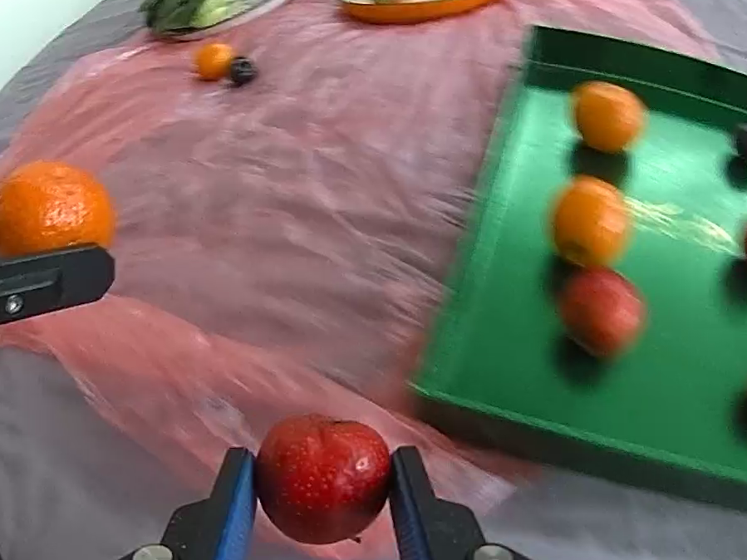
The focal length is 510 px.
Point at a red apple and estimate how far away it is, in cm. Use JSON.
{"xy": [324, 474], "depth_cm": 10.4}
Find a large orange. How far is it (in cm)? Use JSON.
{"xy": [46, 204], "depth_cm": 13.2}
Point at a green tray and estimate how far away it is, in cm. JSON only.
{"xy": [665, 418], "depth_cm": 17.0}
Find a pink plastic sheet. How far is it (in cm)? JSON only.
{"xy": [292, 212], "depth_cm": 27.8}
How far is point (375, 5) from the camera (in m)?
0.407
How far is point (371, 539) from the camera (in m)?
0.161
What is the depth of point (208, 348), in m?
0.230
